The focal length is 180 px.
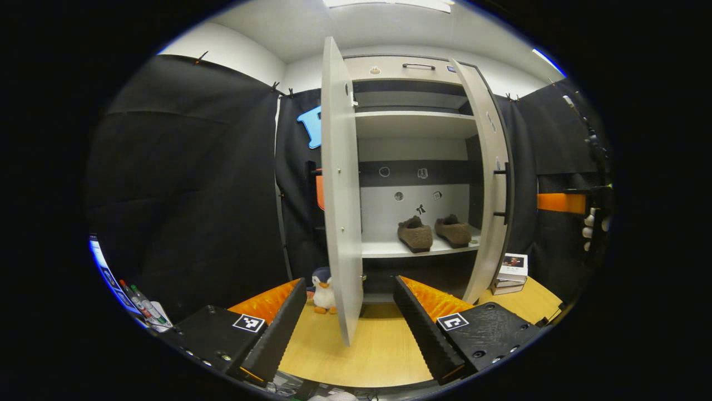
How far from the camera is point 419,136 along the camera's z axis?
25.67 inches

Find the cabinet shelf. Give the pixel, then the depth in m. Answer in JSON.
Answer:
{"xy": [384, 249], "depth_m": 0.510}

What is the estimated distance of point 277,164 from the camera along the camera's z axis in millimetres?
1014

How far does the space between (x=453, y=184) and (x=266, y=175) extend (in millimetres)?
974

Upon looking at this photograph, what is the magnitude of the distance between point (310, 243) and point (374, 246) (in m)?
0.728

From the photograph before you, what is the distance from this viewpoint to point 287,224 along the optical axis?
1.135 meters

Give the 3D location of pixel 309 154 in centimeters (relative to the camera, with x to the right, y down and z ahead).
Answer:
(-28.1, -33.6, 103.4)

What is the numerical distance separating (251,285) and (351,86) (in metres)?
1.123

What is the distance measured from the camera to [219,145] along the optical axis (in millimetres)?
600

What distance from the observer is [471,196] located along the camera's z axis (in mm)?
652

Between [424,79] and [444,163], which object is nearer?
[424,79]

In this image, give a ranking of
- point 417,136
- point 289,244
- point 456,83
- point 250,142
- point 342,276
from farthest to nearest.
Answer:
point 289,244, point 250,142, point 417,136, point 456,83, point 342,276

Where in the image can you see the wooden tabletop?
(384,340)

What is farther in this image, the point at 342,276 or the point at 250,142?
the point at 250,142

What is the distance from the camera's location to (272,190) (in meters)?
0.989

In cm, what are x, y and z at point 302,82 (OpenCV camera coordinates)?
(-46.6, -120.3, 117.5)

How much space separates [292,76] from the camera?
1170 mm

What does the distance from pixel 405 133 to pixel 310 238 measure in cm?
92.1

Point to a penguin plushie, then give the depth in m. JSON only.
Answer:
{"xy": [322, 289], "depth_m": 0.643}

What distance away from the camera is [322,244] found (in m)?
1.139
